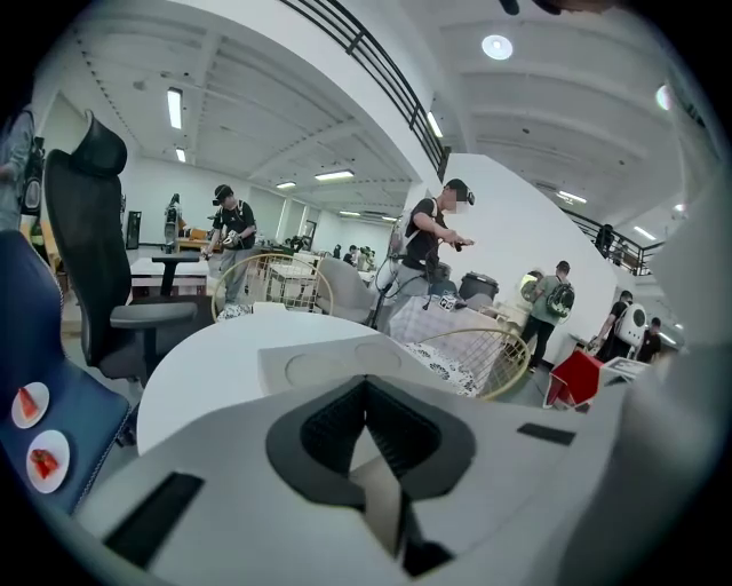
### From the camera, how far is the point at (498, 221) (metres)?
I'd say 2.626 metres.

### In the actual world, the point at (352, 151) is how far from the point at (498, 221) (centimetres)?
296.1 centimetres or so.

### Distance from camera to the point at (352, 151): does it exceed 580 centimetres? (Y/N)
N.

